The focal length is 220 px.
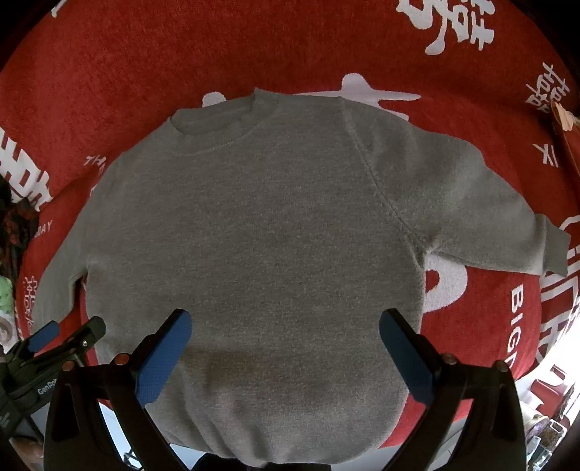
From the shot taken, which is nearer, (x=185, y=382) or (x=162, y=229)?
(x=185, y=382)

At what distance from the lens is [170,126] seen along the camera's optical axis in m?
0.260

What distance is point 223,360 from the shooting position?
18.0 cm

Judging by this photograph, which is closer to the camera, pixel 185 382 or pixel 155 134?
pixel 185 382

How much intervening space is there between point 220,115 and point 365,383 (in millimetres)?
346

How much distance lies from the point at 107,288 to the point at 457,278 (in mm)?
410

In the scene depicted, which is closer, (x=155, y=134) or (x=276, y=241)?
(x=276, y=241)

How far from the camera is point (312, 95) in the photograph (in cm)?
24.2

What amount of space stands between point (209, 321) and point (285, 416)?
0.119 meters

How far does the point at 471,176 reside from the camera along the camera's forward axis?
0.604ft

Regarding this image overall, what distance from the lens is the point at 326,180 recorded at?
212mm

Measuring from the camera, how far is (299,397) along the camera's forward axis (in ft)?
0.539

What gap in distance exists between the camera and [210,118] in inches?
10.19

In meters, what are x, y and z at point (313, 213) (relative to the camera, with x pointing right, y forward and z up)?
(0.022, 0.206, 0.020)

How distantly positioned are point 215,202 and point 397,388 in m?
0.258

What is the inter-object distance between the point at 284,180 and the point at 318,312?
0.129 meters

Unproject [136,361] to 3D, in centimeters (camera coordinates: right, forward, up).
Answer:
(-5.7, 6.0, -4.6)

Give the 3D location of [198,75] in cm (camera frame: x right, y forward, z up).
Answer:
(-11.2, 21.2, 20.3)

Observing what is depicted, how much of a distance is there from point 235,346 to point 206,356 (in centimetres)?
3.3

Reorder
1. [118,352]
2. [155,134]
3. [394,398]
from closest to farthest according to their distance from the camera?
1. [394,398]
2. [118,352]
3. [155,134]

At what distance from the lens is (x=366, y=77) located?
239mm

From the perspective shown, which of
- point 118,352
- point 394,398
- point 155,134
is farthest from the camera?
point 155,134

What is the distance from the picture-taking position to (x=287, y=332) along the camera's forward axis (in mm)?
182
